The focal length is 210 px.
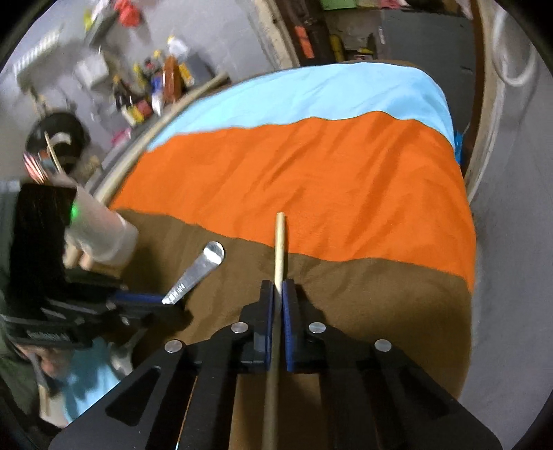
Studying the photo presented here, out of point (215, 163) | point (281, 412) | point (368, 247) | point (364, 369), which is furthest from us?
point (215, 163)

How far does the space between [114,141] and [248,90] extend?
0.838m

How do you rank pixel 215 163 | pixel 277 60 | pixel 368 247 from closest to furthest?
pixel 368 247, pixel 215 163, pixel 277 60

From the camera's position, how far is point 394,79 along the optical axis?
18.9 cm

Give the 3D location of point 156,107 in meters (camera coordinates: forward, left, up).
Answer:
(0.631, 0.460, 0.480)

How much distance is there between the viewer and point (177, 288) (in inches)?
5.65

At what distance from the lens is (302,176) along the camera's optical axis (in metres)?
0.172

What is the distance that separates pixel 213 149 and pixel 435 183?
248 mm

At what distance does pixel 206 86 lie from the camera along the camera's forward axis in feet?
1.907

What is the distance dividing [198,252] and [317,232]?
0.307 ft

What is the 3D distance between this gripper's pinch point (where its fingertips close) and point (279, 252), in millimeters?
24

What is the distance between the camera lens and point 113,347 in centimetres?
13.6

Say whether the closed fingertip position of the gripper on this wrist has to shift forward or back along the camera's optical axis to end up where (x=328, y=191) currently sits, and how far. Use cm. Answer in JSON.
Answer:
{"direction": "forward", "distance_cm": 2.6}

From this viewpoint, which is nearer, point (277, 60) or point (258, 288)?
point (258, 288)

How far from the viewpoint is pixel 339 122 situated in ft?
0.634

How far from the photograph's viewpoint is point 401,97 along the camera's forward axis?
17.4 cm

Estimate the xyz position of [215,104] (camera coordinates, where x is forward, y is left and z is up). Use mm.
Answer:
(325, 106, 229)

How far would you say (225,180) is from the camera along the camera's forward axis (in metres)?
0.206

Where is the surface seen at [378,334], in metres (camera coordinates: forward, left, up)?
(0.092, -0.054, -0.054)

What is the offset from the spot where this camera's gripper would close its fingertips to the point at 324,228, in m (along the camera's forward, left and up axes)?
(0.011, -0.032, 0.039)

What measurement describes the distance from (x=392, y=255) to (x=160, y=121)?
2.263 ft

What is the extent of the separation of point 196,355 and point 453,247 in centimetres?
15.4

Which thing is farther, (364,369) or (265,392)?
(265,392)

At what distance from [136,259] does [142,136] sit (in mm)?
526

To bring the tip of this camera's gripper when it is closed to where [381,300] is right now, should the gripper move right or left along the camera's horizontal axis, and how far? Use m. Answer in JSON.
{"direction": "right", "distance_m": 0.057}

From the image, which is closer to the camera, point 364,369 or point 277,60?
point 364,369

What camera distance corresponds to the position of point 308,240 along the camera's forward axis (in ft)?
0.457
